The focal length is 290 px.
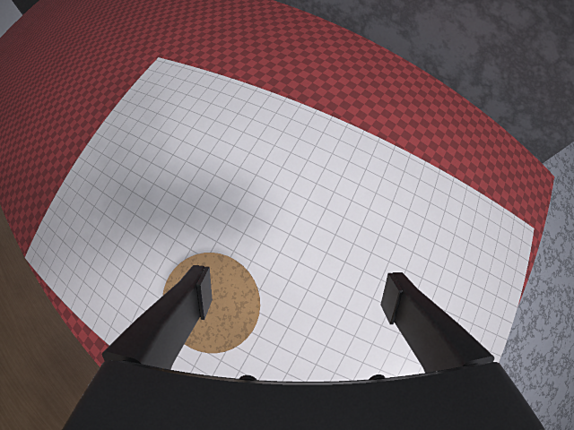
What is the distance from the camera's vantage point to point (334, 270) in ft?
0.94

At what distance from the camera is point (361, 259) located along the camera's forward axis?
288mm

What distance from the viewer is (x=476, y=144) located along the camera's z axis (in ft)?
1.08

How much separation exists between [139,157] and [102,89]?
6.94 inches

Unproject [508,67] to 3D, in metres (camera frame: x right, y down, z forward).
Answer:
(0.345, -0.231, 0.315)

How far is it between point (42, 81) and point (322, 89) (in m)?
0.56

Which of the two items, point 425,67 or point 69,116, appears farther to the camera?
point 425,67

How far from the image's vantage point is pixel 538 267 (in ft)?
3.41

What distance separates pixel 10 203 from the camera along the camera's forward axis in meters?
0.32

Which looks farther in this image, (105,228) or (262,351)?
(105,228)

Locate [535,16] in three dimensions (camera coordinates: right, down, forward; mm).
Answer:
(335, -268, 216)

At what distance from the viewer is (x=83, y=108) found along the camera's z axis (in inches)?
14.14

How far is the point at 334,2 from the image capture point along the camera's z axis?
433 mm

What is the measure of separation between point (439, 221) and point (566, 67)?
0.32 metres

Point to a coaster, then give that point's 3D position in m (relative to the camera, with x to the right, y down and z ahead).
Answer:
(227, 304), at (-0.059, 0.089, 0.273)

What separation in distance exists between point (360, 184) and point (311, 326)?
0.16m

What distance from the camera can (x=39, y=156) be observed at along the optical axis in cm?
33.7

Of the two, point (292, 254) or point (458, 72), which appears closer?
point (292, 254)
